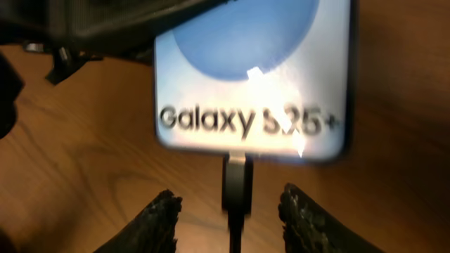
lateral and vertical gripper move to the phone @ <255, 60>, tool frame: 0.5 inches to the right, then 2.3 inches up.
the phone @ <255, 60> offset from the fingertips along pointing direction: 0.4 inches.
